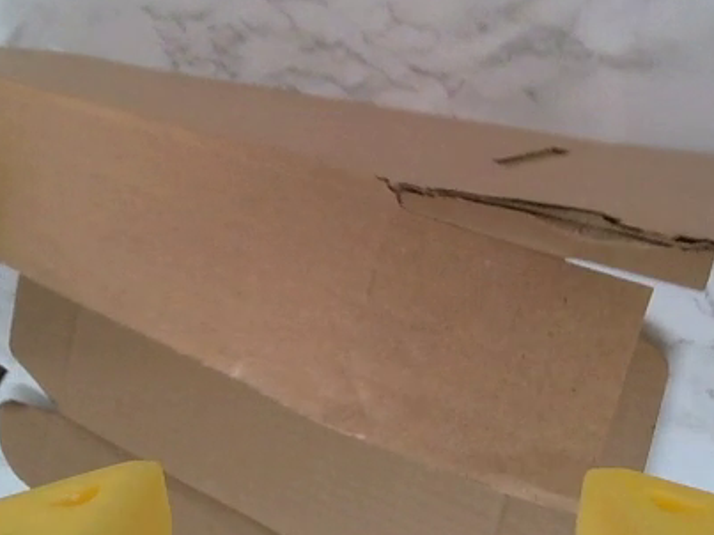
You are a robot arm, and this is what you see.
> the camera and the cardboard panels seen at [333, 279] less than 6cm apart?
no
> Please tell me whether point [264, 410] or point [403, 254] is farther from the camera.
point [264, 410]
> which is deeper point [71, 139] or point [112, 34]
point [112, 34]
> Estimate how far from the lens point [519, 231] is.
12.3cm
> What's the depth to point [362, 468]?
32.3cm
> Compute the depth of point [275, 178] in camera coordinates.
14.2cm
> How far are the cardboard panels seen at [333, 279] and point [519, 231] from each other?
3.6cm
